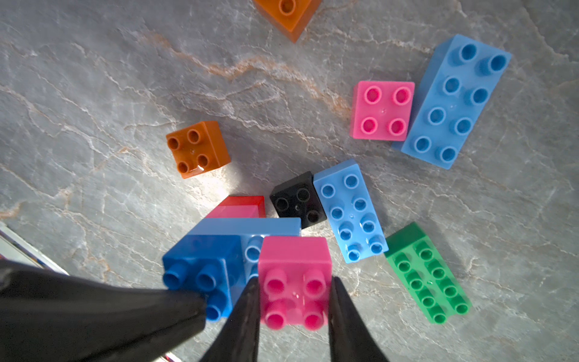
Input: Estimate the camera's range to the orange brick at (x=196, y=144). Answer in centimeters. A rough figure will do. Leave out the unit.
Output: 14
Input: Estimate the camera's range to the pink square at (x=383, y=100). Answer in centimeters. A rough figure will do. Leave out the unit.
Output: 12
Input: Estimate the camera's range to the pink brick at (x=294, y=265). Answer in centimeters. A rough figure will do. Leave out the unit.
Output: 8
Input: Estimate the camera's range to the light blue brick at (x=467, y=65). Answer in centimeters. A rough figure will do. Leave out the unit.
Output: 11
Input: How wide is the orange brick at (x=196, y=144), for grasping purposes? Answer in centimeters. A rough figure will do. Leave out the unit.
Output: 4
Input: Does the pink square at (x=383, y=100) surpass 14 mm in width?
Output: Yes.
